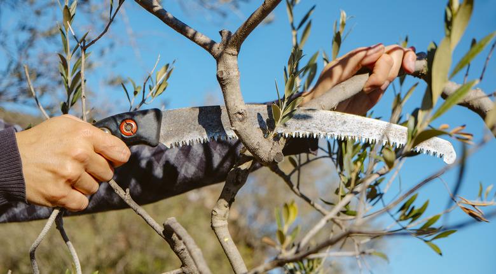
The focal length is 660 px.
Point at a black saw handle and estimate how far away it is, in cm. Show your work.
Position in the image: (134, 127)
Edge pixels: (93, 124), (159, 127)
Size in the image = sqrt((159 - 93)^2 + (127 - 124)^2) = 66 px
Actual size: about 6.3 cm
Depth = focal length * actual size / size in the image = 660 * 6.3 / 66 = 63.0 cm
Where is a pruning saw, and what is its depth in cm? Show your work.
Position in the image: (259, 120)
Edge pixels: (96, 122), (450, 143)
Size in the image = sqrt((450 - 96)^2 + (143 - 122)^2) = 355 px
Actual size: about 32.5 cm
Depth = focal length * actual size / size in the image = 660 * 32.5 / 355 = 60.4 cm
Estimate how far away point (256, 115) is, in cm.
57.4
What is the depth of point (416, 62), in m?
0.634
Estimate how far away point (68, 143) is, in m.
0.589
